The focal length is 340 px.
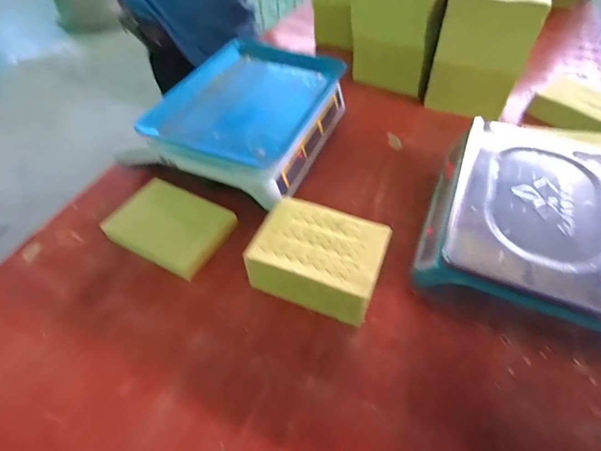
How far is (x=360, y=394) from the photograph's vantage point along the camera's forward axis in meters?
0.395

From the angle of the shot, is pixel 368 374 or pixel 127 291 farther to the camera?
pixel 127 291

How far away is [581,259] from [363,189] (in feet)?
1.070

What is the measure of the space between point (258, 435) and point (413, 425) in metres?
0.172

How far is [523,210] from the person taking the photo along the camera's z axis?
0.430m

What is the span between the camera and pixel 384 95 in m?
0.751

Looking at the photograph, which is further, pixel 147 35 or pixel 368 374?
pixel 147 35

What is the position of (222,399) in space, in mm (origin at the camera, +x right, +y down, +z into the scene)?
(-88, 199, 402)

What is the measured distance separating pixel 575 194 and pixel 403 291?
26.6 cm

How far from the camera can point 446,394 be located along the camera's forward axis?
0.396m

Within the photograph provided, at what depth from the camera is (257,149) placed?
0.509 metres

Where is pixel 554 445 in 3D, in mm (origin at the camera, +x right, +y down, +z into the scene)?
(281, 243, 361)

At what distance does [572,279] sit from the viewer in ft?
1.201

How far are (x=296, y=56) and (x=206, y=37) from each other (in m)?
0.505

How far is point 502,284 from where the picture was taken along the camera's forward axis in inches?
14.80

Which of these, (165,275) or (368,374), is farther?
(165,275)

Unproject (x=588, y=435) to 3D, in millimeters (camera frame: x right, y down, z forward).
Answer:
(323, 236, 363)

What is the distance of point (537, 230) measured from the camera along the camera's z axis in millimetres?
412

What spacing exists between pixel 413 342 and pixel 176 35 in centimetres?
104.3

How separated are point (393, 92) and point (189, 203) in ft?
1.659

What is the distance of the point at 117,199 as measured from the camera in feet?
2.051

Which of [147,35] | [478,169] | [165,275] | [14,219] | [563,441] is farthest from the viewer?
[14,219]

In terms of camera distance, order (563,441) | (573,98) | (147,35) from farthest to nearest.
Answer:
(147,35) → (573,98) → (563,441)
